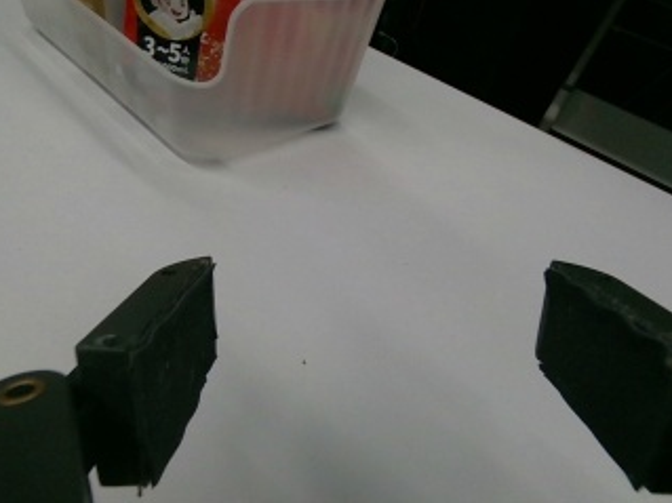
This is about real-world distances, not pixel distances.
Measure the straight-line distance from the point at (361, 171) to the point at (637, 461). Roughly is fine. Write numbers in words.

twenty-four centimetres

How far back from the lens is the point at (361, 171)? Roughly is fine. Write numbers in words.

twenty-nine centimetres

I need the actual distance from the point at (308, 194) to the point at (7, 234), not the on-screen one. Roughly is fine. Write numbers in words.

fourteen centimetres

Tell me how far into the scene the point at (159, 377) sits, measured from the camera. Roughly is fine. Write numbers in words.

seven centimetres

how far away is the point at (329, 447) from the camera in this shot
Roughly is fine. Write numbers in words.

sixteen centimetres

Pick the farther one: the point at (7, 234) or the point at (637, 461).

the point at (7, 234)

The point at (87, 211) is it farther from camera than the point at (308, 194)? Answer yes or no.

no

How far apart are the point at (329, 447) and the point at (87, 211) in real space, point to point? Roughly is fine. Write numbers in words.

fifteen centimetres

